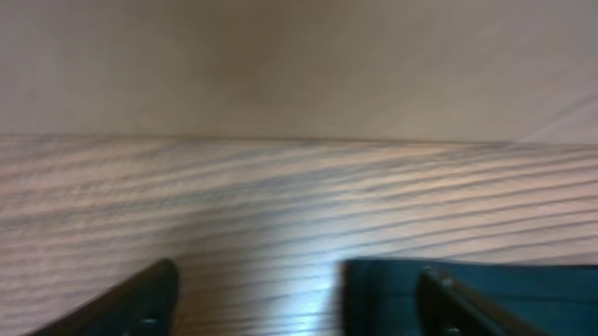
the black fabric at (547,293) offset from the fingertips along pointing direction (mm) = 40
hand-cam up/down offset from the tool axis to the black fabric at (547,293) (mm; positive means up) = -53
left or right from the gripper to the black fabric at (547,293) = right
